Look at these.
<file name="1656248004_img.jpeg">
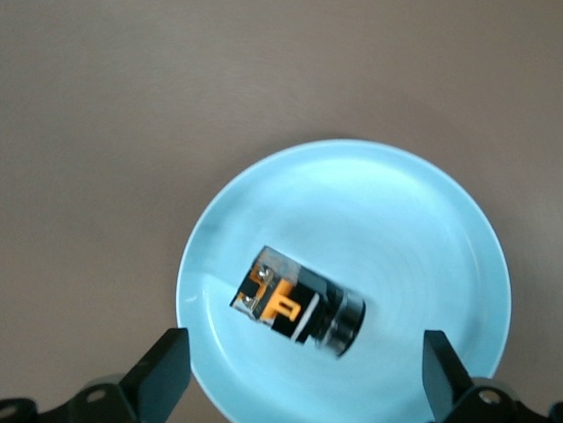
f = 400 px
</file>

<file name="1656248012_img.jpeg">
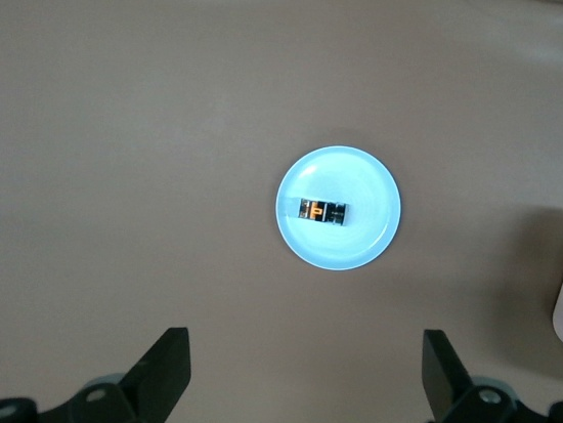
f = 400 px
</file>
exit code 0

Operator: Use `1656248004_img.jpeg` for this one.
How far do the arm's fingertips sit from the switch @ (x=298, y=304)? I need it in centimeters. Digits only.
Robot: 4.1
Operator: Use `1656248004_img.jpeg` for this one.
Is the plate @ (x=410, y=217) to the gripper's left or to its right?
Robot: right
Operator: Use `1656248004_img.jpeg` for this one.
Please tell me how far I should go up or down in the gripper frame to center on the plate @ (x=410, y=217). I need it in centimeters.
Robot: up 4.7
